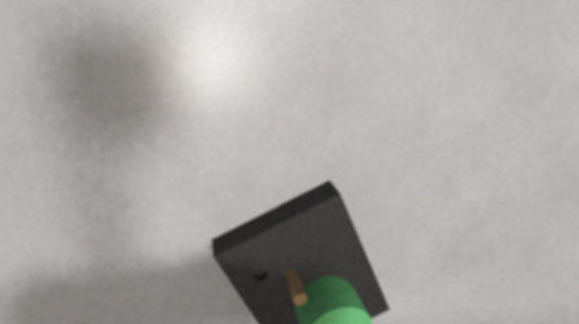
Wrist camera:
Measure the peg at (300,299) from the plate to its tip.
~0.019 metres.
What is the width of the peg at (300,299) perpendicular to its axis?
~0.006 metres.
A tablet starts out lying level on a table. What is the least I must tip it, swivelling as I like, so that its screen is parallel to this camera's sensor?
~25 degrees.
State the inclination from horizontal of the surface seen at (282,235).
~0 degrees.
